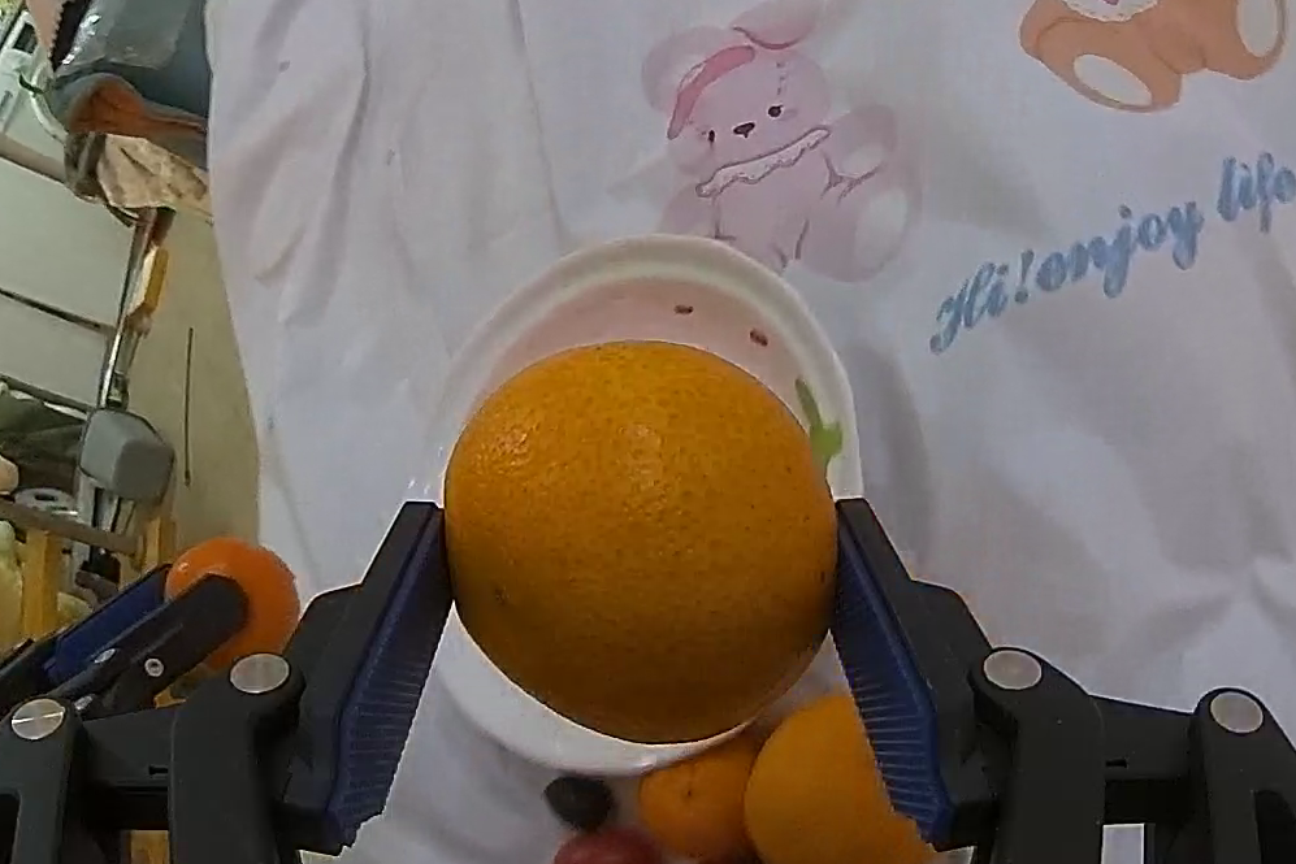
With y measured upward from the image's bottom edge, which of the pink bunny at pixel <785, 178> or the larger yellow-orange orange at pixel <635, 502> comes first when sorting by y ascending? Answer: The larger yellow-orange orange.
Compared with the larger yellow-orange orange at pixel <635, 502>, does the pink bunny at pixel <785, 178> need the focus ring turned more toward infinity? Answer: Yes.
